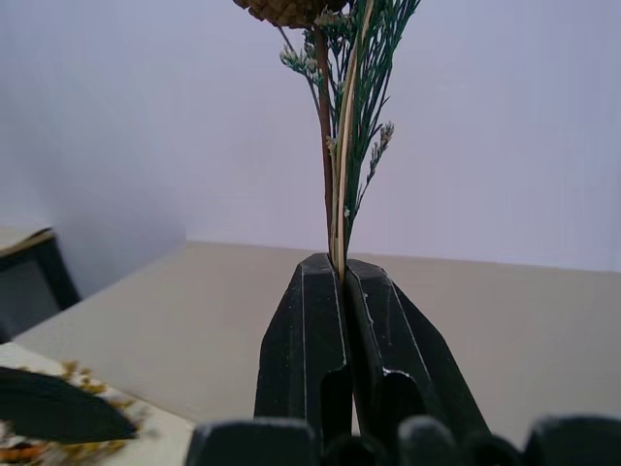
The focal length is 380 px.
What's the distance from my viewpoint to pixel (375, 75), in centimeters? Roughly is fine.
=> 10 cm or so.
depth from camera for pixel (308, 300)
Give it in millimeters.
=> Around 70 mm.
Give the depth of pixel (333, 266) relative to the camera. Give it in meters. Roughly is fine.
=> 0.08 m from the camera.
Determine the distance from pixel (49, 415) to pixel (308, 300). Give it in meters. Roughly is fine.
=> 0.16 m
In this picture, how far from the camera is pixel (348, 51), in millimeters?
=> Pixel (348, 51) sits about 93 mm away.
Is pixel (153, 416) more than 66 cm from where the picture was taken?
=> no
